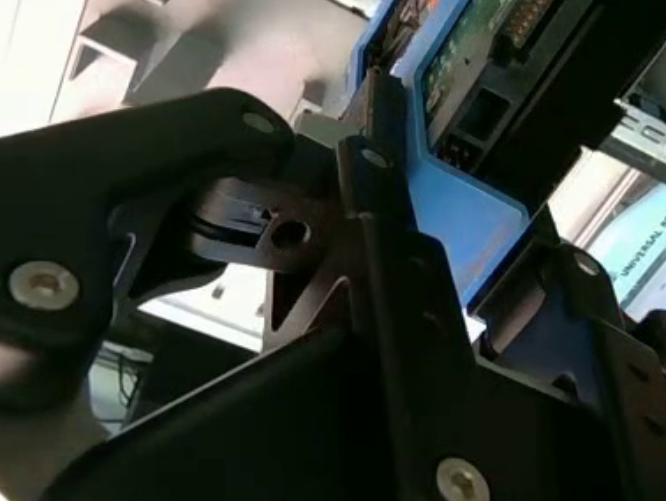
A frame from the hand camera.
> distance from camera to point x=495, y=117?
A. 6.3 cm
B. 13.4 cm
B.
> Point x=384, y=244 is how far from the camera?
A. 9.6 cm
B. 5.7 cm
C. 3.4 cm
A.
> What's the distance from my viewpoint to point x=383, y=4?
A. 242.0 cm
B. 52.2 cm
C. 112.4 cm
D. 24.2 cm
D.
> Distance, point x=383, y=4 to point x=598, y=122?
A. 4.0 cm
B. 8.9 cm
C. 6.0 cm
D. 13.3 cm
D.
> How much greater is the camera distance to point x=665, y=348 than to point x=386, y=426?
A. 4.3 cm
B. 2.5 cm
A.
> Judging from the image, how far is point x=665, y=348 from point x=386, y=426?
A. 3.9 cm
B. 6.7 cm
B.
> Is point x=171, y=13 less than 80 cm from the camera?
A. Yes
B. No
A.
